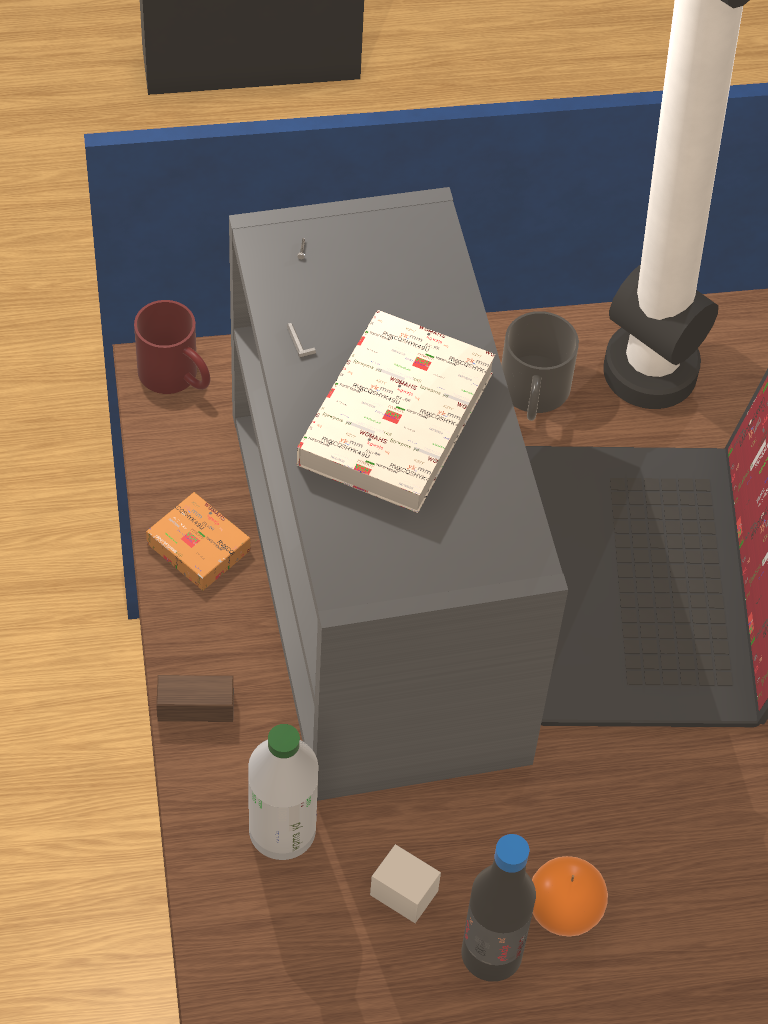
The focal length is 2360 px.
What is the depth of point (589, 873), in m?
2.285
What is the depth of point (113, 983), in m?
3.216
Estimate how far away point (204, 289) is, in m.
2.922
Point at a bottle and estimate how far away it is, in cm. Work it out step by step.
Pixel: (499, 913)
Edge pixels: (470, 901), (531, 914)
Size in the image = sqrt((531 - 470)**2 + (914 - 901)**2) = 62 px
Actual size ~ 5.7 cm
Depth = focal length * actual size / size in the image = 2360 * 5.7 / 62 = 217.0 cm
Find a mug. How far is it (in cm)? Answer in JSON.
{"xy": [539, 361], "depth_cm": 271.2}
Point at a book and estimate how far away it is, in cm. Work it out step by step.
Pixel: (396, 411)
Edge pixels: (337, 378), (455, 442)
Size in the image = sqrt((455 - 337)**2 + (442 - 378)**2) = 134 px
Actual size ~ 12.7 cm
Depth = focal length * actual size / size in the image = 2360 * 12.7 / 134 = 223.7 cm
